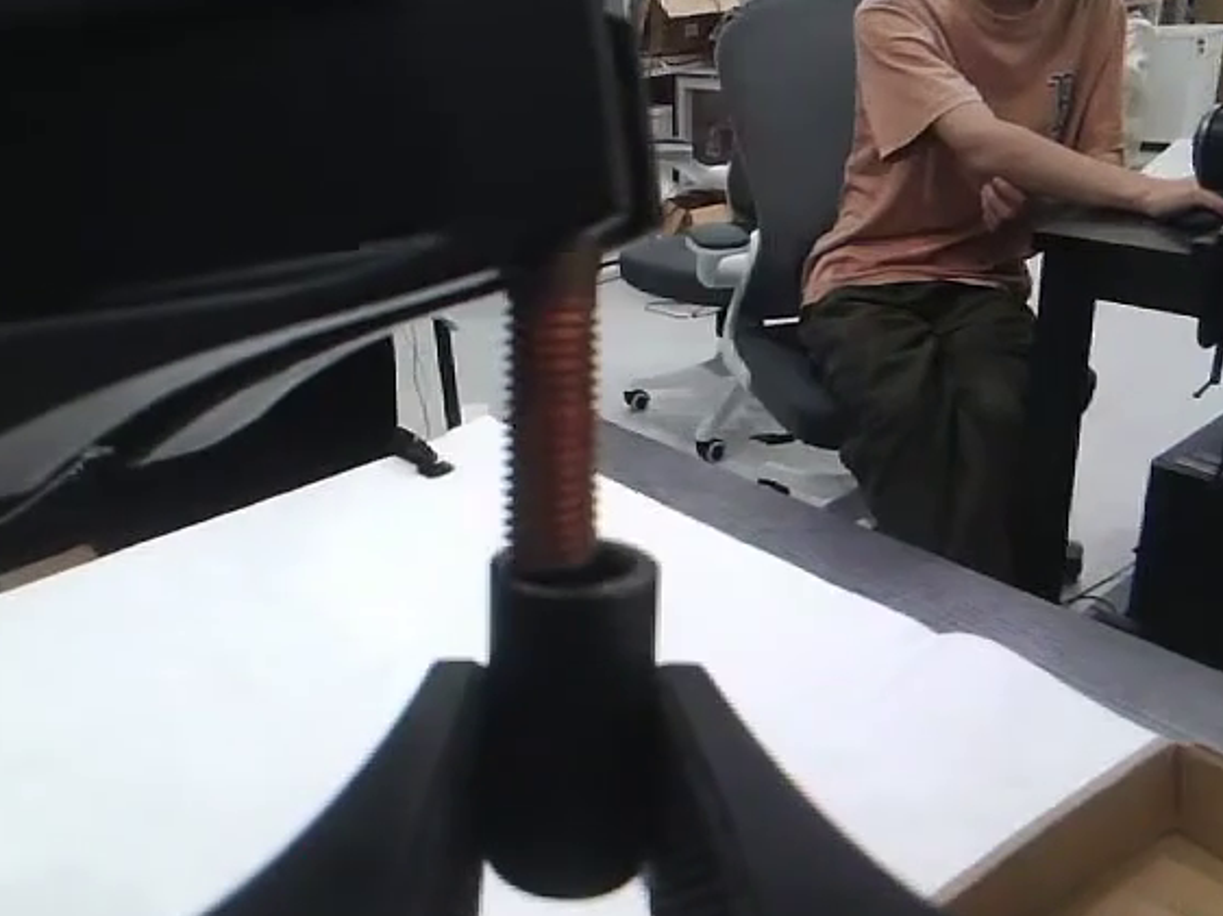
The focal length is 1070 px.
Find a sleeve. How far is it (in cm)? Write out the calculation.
Pixel: (912, 85)
Edges: (860, 90), (943, 42)
Size in pixels = sqrt((943 - 860)**2 + (90 - 42)**2) = 96 px
Actual size ~ 13.1 cm
Depth = focal length * actual size / size in pixels = 1070 * 13.1 / 96 = 146.0 cm
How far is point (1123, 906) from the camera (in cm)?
39.0
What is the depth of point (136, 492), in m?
1.056
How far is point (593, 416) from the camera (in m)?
0.103
